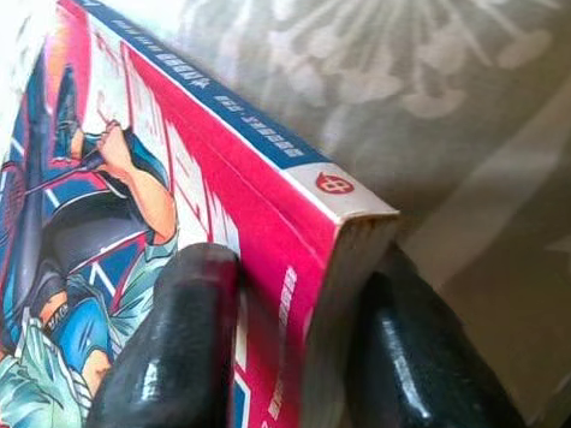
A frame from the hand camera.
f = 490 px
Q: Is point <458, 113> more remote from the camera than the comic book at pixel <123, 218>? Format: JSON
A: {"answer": false}
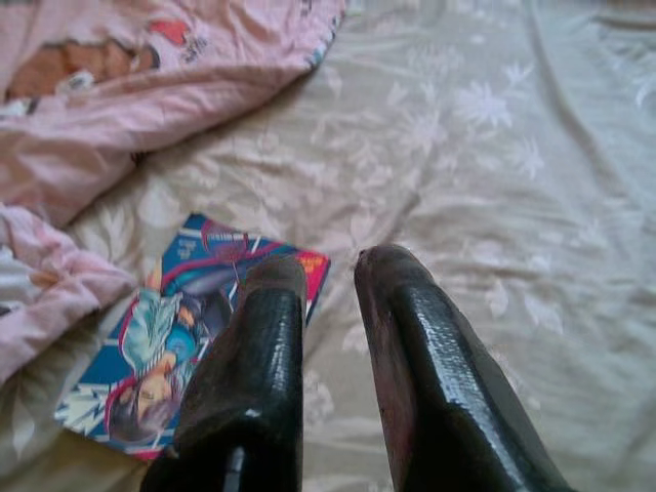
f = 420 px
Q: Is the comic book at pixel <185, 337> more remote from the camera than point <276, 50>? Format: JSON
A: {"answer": false}
